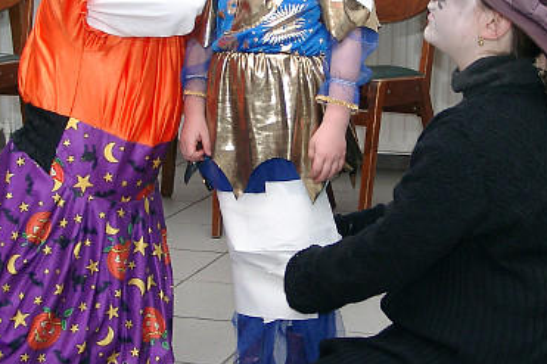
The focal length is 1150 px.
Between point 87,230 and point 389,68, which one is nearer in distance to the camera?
point 87,230

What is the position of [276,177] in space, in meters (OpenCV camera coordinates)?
(0.01, -0.01, 1.98)

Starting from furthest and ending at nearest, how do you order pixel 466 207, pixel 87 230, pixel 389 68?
pixel 389 68, pixel 87 230, pixel 466 207

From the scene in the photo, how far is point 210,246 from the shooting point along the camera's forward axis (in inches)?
130

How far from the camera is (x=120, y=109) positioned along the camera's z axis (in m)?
2.01

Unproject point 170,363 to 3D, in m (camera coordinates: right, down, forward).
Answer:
(-0.19, 0.33, 2.11)

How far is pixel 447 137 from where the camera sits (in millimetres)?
1740

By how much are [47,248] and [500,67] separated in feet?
2.71

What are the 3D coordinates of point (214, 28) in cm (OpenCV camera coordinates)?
(-11, -27, 204)

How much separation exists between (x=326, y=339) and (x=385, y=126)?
8.33 feet

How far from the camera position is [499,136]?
5.70ft

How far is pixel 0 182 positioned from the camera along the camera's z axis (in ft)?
6.73

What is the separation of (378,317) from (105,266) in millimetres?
826

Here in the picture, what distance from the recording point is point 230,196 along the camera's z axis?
2006mm

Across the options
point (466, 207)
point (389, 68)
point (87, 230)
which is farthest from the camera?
point (389, 68)

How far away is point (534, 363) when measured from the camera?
5.86 ft

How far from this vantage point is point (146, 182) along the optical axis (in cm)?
209

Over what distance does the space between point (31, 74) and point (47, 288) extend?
384mm

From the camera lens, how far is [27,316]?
1.99 metres

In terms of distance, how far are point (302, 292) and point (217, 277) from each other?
1.18 m

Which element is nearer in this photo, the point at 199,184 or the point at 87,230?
the point at 87,230

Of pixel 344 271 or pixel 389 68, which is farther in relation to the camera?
pixel 389 68

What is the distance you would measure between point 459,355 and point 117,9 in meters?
0.79
